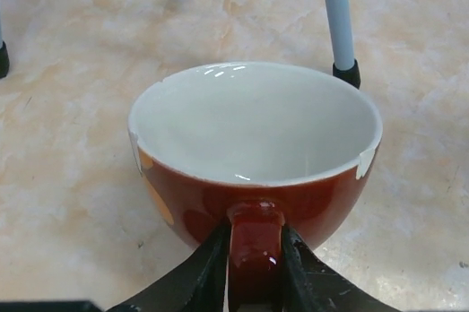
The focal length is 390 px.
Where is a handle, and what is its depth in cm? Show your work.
Position in the image: (256, 260)
Edges: (229, 262), (282, 262)
Size in the image = 282 − 229 = 53 px
Physical size ≈ 1.6 cm
Depth = focal length × physical size / size in the image = 390 × 1.6 / 53 = 11.8 cm
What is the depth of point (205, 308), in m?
0.09
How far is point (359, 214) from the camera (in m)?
0.26
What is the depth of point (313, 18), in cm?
31.7
